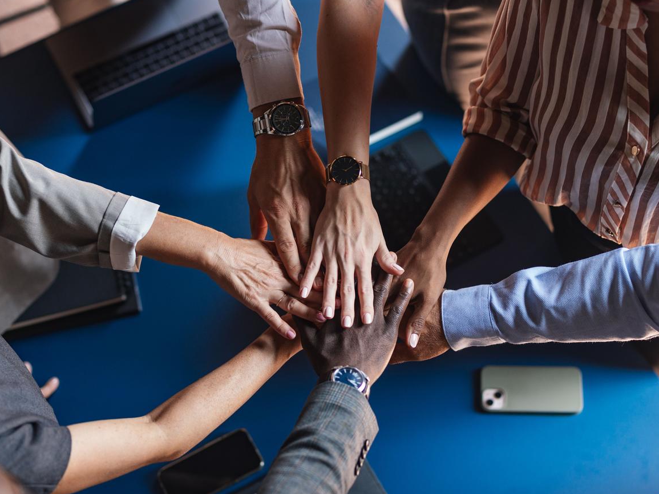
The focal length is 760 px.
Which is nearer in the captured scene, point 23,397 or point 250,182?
point 23,397

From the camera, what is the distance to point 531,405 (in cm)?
150

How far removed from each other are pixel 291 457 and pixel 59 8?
7.44ft

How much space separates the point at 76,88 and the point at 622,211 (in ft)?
4.31

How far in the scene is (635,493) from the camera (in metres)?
1.42

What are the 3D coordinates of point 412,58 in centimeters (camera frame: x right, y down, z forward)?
(21, -48, 196)

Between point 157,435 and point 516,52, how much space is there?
36.1 inches

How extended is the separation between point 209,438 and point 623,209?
911mm

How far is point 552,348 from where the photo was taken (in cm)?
156

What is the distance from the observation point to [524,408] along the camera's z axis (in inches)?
59.1

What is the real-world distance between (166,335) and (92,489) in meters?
0.35

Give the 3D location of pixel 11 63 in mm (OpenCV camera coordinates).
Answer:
(-843, -488, 1997)

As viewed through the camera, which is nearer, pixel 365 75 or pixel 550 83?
pixel 550 83

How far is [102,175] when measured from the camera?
1.84 meters

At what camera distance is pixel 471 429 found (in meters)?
1.51

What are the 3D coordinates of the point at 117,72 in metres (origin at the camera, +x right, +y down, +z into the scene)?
(-0.53, -0.43, 1.88)

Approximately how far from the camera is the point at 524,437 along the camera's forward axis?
1.49 meters

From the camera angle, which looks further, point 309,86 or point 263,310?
point 309,86

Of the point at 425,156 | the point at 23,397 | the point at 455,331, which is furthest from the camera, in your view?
the point at 425,156

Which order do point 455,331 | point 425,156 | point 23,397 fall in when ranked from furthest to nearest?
point 425,156 > point 455,331 > point 23,397

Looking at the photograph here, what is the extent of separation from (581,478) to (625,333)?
12.0 inches

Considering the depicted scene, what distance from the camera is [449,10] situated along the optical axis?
1.83m

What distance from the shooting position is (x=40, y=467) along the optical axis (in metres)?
1.09
